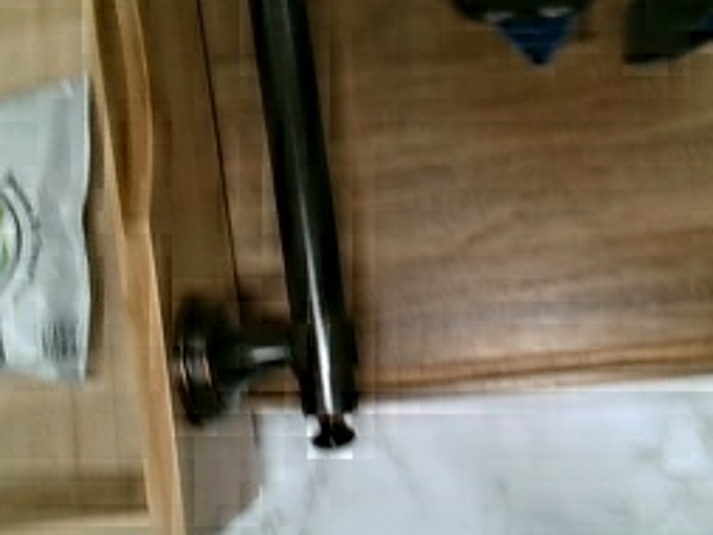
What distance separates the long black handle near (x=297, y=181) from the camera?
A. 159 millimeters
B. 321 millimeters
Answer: B.
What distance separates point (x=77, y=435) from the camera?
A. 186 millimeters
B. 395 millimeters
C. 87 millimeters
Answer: B.
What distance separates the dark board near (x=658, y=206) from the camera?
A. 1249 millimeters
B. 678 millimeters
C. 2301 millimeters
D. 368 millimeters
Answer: D.
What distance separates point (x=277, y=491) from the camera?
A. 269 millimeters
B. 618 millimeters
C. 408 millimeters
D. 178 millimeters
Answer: C.
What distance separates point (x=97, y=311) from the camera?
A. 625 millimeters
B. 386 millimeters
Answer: B.
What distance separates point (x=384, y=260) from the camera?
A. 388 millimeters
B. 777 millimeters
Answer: A.
